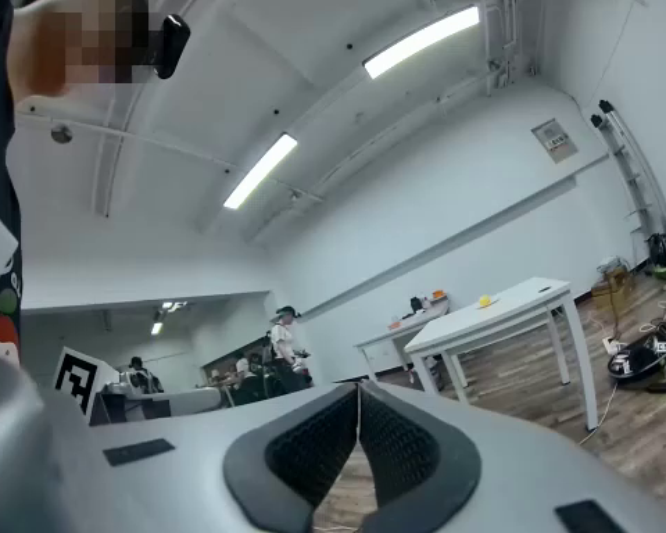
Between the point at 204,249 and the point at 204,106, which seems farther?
the point at 204,249

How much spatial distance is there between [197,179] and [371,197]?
2.48 metres

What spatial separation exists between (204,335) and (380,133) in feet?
19.61

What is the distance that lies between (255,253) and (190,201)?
155.9cm

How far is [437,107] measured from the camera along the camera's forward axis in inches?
89.32

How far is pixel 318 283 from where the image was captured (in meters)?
3.61

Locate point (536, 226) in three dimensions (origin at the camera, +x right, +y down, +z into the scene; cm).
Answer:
(244.1, -52.2, 185.2)

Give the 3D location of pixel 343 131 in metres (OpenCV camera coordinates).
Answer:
(0.106, -1.867, 2.633)

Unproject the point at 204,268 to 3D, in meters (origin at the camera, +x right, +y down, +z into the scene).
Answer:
(-2.076, 0.018, 3.181)

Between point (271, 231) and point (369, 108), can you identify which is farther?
point (271, 231)

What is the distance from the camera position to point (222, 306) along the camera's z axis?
5.19 meters

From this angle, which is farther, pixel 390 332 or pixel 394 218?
pixel 394 218

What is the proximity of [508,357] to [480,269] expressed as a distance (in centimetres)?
113.5

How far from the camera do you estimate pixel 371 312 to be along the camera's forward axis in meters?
3.12

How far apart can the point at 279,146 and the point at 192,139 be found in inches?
43.34

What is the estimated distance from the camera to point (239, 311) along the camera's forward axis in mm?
4891

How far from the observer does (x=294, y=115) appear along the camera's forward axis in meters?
2.26

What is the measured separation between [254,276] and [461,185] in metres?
3.66

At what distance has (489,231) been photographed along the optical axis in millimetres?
2196

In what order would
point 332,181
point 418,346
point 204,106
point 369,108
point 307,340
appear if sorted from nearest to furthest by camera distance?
1. point 418,346
2. point 204,106
3. point 369,108
4. point 332,181
5. point 307,340

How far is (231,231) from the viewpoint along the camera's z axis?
12.600ft

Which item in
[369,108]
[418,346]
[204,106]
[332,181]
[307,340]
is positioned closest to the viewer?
[418,346]

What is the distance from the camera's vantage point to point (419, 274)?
2.71m
